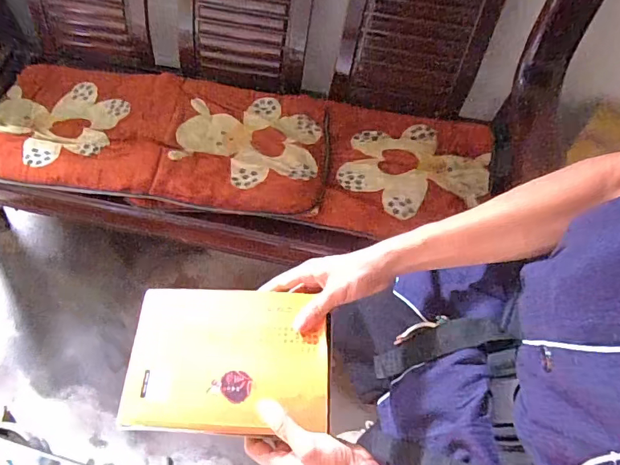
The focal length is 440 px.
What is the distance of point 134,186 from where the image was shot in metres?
1.09

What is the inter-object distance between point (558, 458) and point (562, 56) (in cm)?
114.6

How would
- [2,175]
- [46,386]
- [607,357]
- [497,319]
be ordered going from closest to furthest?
[607,357], [497,319], [2,175], [46,386]

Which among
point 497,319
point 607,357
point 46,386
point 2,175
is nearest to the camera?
point 607,357

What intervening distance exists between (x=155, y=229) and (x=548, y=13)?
1.13m

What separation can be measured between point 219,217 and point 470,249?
2.568 ft

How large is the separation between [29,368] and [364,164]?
1.14 m

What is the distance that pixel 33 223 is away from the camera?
1.38 metres

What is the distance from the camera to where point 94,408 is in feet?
3.88

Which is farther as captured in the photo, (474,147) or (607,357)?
(474,147)

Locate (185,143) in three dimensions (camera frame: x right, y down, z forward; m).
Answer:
(-0.324, -0.231, 1.107)

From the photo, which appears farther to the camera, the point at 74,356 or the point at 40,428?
the point at 74,356

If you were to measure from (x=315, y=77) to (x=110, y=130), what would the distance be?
2.065 feet

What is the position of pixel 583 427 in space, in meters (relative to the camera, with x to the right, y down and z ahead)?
(0.170, 0.122, 0.289)

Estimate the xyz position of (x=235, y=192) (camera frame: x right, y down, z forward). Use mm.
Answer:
(-191, -103, 1104)

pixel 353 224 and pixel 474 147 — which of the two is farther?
pixel 474 147

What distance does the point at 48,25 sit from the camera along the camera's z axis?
1.25 m

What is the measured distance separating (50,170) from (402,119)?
97.6cm

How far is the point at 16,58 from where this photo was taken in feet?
4.36

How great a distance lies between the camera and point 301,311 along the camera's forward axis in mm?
484

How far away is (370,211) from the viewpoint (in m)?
1.14

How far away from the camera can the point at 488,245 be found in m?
0.46

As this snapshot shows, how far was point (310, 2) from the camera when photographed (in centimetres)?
116.7
